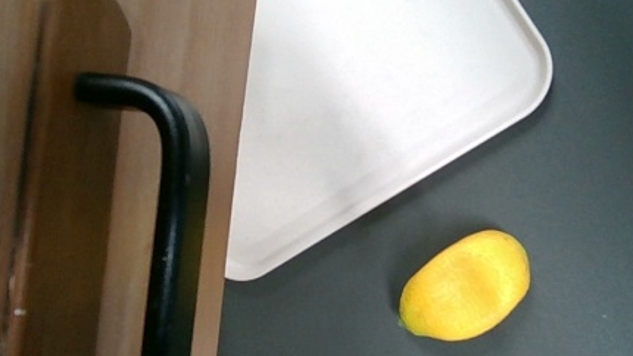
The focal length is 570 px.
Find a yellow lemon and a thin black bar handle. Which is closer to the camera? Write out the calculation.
Yellow lemon: pixel (462, 286), depth ≈ 33.0 cm
Thin black bar handle: pixel (180, 286), depth ≈ 12.4 cm
Comparison: 12.4 < 33.0
Closer: thin black bar handle
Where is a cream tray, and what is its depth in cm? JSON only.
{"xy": [364, 33], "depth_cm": 38.3}
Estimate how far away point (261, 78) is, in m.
0.399
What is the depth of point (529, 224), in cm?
36.1
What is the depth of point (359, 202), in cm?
38.2
